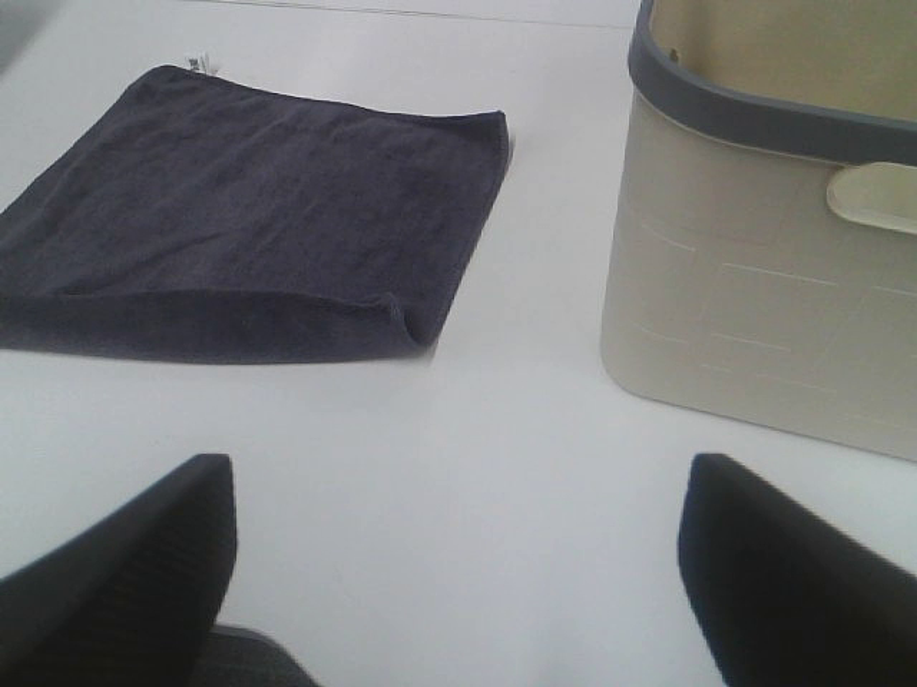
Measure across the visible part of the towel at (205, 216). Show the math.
True size: about 34.2 cm
Edges: (13, 201), (477, 239)
Size in pixels = sqrt((477 - 13)^2 + (239 - 201)^2) = 466 px
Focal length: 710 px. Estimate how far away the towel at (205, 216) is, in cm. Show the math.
Depth = focal length * true size / size in pixels = 710 * 34.2 / 466 = 52.1 cm
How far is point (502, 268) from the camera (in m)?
0.482
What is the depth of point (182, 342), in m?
0.436
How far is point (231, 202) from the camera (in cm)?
52.7
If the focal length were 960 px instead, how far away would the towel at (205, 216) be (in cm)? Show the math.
Depth = focal length * true size / size in pixels = 960 * 34.2 / 466 = 70.5 cm
